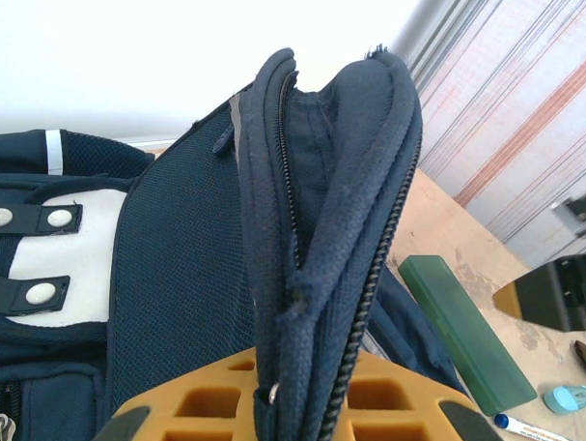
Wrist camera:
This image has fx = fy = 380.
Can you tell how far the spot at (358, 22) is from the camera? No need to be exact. Maybe 67 cm.
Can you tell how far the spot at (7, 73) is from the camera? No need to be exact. Maybe 38 cm.
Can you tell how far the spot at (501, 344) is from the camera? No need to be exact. Maybe 44 cm.
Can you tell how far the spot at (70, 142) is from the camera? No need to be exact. Maybe 28 cm.
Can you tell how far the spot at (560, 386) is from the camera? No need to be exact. Maybe 48 cm.
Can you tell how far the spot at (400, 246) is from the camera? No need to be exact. Maybe 55 cm.
